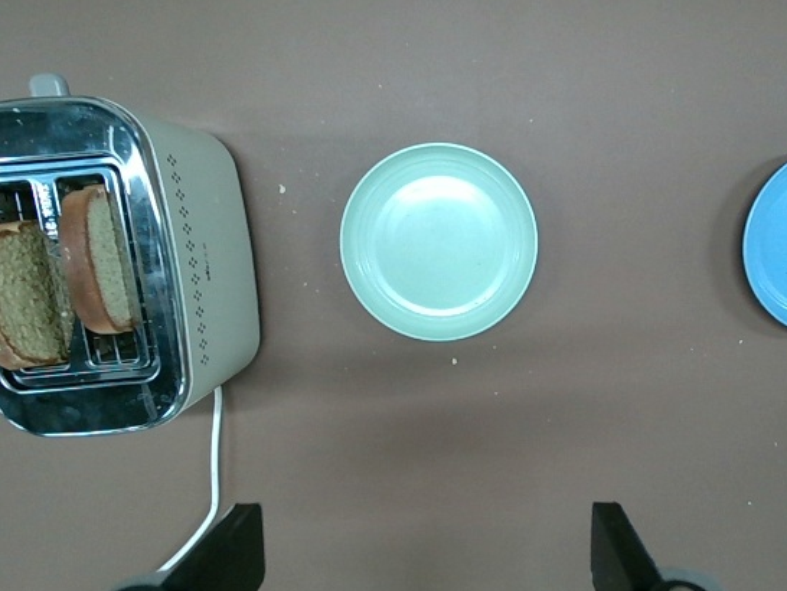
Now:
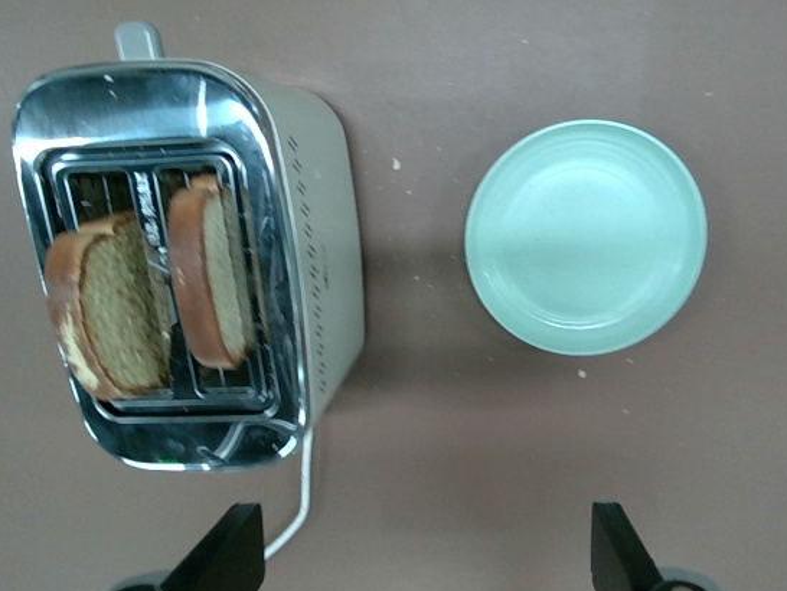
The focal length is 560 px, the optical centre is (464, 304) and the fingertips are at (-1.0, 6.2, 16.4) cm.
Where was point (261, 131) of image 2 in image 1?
[140, 148]
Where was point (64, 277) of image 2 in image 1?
out of view
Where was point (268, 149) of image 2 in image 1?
[146, 161]
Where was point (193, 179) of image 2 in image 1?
[86, 186]
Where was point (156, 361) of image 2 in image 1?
[57, 340]
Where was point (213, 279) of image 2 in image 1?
[96, 258]
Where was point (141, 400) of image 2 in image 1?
[42, 373]
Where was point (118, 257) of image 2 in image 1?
[23, 250]
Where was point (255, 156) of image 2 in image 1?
[135, 165]
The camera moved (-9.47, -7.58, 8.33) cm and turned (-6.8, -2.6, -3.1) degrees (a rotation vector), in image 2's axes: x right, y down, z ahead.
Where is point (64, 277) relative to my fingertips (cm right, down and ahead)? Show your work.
In image 1: out of view, so can't triangulate
Depth by eye: about 29.0 cm
Right of the camera: about -21.0 cm
Down from the camera: about -1.4 cm
From the fingertips = (right, down, depth) - fingertips = (-21.0, -1.4, 29.0) - (-1.0, 6.2, 16.4) = (-20.0, -7.6, 12.6) cm
Would closing now pinch that exact spot? no
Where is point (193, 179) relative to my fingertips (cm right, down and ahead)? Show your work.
In image 1: (86, 186)
Lens distortion: small
With the camera's turn undone = (86, 186) rotated by (6.8, 2.6, 3.1) degrees = (118, 99)
Disparity in y = 99 - 179 = -80 px
Pixels from centre = 99 - 304 = -205 px
Depth = (focal length * move down - pixels from centre * move ahead) / disparity = (560 * (-7.58) - (-205) * 8.33) / (-80) = (-4244.8 - (-1707.65)) / (-80) = -2537.15 / (-80) = 31.7 cm
Right of the camera = (x - centre x) * depth / focal length = (193 - 464) * 31.7 / 560 = -15.3 cm
Down from the camera = (y - centre y) * depth / focal length = (179 - 304) * 31.7 / 560 = -7.1 cm
From the fingertips = (right, down, depth) - fingertips = (-15.3, -7.1, 31.7) - (-1.0, 6.2, 16.4) = (-14.3, -13.3, 15.3) cm
Would closing now pinch that exact spot? no
